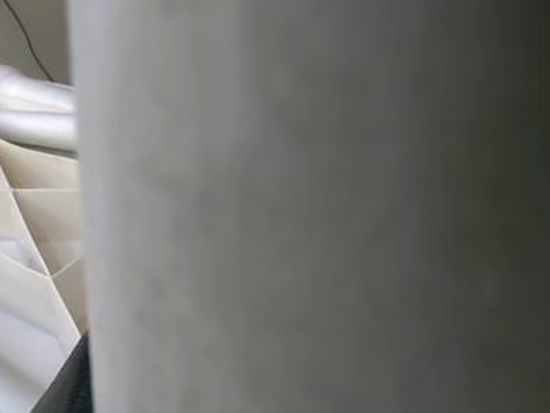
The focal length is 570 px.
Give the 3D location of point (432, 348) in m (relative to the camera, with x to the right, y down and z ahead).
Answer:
(0.015, 0.014, 0.059)

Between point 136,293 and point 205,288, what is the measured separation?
11 mm

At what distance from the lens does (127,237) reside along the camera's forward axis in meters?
0.066

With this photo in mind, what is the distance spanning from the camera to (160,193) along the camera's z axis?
6.0 cm

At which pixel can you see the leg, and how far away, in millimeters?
(356, 178), 57 millimeters

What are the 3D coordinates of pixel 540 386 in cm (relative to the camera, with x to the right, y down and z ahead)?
(2.8, 1.9, 6.6)

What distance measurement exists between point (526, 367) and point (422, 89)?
0.032 m

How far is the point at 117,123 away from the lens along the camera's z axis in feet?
0.211

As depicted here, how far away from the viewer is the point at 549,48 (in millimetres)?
55

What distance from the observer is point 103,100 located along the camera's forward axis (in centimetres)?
6.6

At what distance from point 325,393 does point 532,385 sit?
0.023m

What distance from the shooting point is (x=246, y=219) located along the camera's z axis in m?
0.058

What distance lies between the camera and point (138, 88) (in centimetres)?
6.0

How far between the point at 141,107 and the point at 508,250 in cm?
4.0

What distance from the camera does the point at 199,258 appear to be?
59 millimetres
